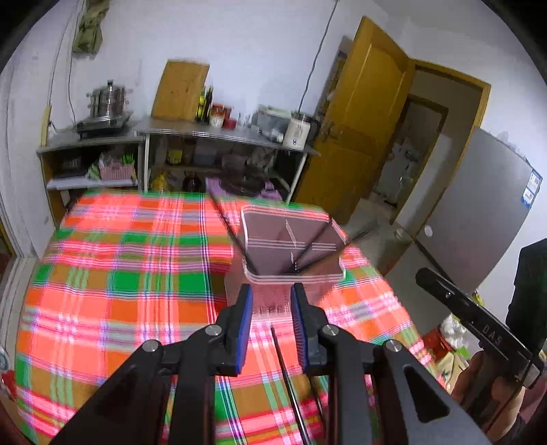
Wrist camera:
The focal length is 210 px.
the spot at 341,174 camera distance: 1.68 meters
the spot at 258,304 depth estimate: 0.27 meters
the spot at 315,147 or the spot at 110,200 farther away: the spot at 315,147
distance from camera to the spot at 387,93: 1.26 meters
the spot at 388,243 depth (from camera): 2.22 meters
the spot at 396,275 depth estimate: 1.09 meters
